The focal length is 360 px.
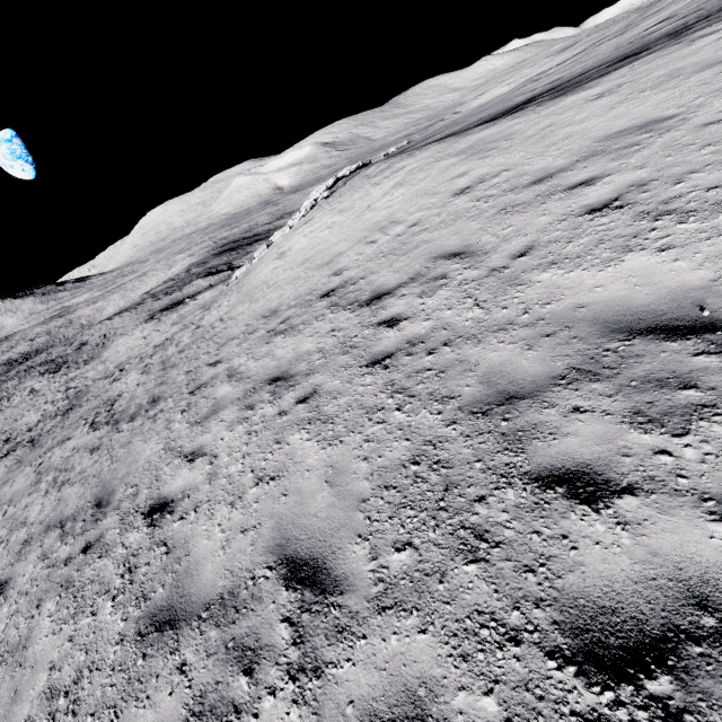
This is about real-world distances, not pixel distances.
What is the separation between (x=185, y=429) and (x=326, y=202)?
14.5m

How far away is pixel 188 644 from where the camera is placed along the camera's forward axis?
3.30m

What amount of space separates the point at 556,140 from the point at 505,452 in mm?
8409

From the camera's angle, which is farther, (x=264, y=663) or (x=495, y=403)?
(x=495, y=403)

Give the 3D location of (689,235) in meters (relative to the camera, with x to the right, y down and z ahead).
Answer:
(3.84, -1.47, 4.21)

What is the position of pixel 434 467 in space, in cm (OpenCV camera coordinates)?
(71, 102, 345)

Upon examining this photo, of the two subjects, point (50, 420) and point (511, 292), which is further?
point (50, 420)

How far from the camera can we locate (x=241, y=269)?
23469 millimetres

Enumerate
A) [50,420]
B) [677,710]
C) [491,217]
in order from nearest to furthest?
[677,710] → [491,217] → [50,420]

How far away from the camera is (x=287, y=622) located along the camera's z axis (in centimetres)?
297

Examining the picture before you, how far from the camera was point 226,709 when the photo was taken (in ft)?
8.80

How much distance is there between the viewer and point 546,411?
11.0ft

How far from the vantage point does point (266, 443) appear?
529 centimetres

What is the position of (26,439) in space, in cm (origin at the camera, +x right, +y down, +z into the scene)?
(-1897, 445, 2047)

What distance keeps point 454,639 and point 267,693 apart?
145cm

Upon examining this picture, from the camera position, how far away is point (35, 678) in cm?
398

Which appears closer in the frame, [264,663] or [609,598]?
[609,598]

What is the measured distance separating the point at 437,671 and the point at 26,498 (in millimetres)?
12810

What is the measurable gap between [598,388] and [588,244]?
279cm

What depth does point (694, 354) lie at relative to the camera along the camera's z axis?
10.1 ft

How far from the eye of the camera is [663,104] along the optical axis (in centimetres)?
705

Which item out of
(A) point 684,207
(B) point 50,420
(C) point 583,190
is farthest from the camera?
(B) point 50,420

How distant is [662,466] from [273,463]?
4050mm
